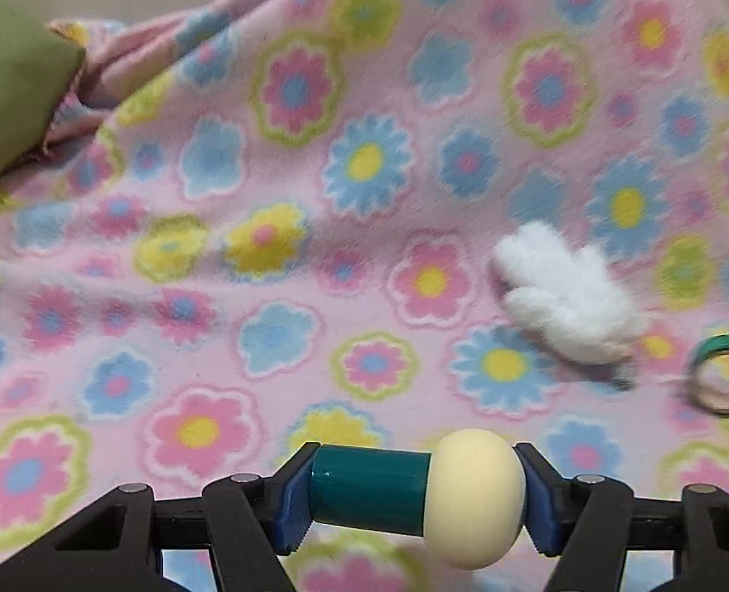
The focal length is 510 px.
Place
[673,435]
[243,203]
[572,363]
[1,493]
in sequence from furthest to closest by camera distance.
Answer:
[243,203], [572,363], [673,435], [1,493]

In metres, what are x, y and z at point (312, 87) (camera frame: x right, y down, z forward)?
(-0.038, -0.144, 0.332)

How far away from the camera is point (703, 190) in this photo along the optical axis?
1.012 ft

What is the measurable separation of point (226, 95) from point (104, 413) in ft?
0.75

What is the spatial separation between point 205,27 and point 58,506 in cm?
33.5

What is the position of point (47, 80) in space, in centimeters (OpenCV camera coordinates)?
(-26.1, -17.8, 33.1)

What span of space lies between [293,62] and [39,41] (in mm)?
230

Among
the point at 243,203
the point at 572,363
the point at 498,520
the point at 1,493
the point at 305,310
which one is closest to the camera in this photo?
the point at 498,520

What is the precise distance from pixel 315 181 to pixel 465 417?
0.19m

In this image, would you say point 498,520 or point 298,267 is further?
point 298,267

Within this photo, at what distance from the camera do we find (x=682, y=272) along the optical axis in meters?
0.32

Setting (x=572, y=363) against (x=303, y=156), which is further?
(x=303, y=156)

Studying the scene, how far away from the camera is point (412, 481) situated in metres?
0.12

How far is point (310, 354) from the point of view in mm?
290

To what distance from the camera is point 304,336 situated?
0.987 ft

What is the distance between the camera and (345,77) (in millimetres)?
332

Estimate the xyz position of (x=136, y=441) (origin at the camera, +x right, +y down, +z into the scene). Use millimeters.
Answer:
(-114, 69, 227)

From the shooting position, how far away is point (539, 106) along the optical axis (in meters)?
0.32

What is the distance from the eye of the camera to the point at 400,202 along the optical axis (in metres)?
0.33

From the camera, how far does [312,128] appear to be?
0.34 metres

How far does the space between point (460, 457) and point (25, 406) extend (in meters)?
0.24

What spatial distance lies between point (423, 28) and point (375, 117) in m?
0.07

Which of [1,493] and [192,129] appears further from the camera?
[192,129]
